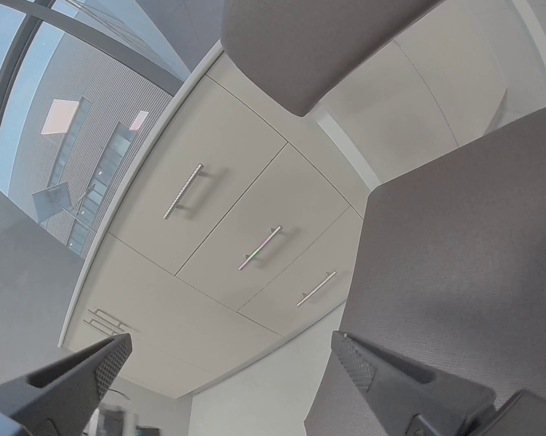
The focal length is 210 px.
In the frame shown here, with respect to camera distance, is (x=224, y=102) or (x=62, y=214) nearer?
(x=224, y=102)

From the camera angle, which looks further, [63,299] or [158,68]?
[63,299]

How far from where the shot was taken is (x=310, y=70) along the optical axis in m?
0.246

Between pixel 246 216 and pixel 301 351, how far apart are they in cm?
58.5

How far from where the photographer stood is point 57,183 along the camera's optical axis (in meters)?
0.801

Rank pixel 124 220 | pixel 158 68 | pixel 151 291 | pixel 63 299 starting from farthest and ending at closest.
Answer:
1. pixel 63 299
2. pixel 158 68
3. pixel 151 291
4. pixel 124 220

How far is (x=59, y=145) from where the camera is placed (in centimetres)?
73.0

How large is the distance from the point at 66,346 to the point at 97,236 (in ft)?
2.479

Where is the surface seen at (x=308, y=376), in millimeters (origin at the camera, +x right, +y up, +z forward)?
(145, -538, 627)

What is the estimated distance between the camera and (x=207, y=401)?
0.819 metres

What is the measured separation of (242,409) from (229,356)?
274 millimetres

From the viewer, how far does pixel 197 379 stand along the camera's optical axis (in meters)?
0.750

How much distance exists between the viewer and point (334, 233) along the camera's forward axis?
552mm

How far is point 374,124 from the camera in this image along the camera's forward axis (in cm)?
46.5

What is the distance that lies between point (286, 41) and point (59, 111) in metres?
1.217

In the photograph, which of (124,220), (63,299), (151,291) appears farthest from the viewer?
(63,299)

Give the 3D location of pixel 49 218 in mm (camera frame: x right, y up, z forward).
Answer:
(-1364, 25, 853)

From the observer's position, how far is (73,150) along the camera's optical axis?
765mm

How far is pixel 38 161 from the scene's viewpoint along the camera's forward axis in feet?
2.357

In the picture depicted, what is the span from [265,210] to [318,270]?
242mm

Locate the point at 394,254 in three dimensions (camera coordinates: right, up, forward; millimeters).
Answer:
(142, -40, 232)

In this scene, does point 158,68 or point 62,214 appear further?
point 62,214

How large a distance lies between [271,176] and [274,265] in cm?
23.9
